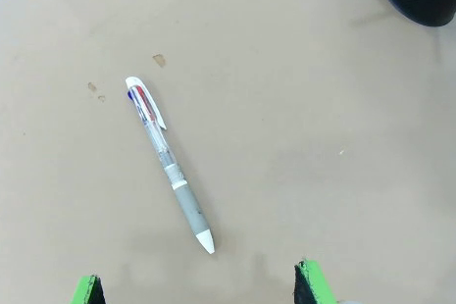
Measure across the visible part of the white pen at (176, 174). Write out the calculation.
Actual span ≈ 14.2 cm
Endpoints: (131, 76), (213, 252)
Span in the image = sqrt((213 - 131)^2 + (252 - 76)^2) = 194 px
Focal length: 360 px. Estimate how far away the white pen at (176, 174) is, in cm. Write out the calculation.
Depth = focal length * actual span / span in the image = 360 * 14.2 / 194 = 26.4 cm
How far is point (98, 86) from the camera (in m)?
0.271
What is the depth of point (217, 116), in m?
0.253
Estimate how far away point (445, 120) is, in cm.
22.1
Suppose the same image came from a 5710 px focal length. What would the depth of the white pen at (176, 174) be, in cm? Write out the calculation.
Depth = focal length * actual span / span in the image = 5710 * 14.2 / 194 = 417.9 cm
